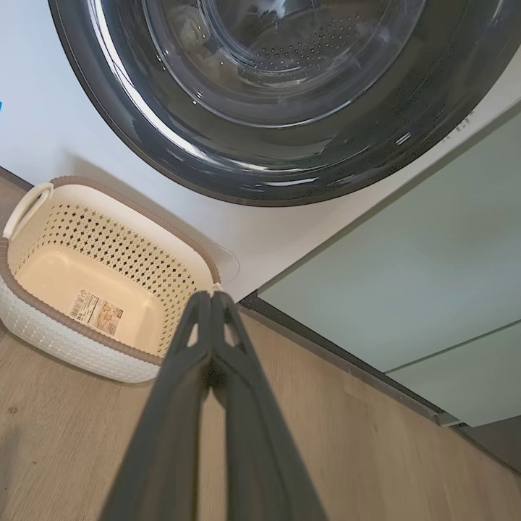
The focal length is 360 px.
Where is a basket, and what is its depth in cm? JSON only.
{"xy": [103, 272], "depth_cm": 59.3}
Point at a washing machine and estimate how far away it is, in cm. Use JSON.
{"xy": [257, 113], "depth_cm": 44.1}
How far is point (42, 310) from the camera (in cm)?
37.4
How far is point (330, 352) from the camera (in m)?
0.809
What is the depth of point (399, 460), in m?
0.830
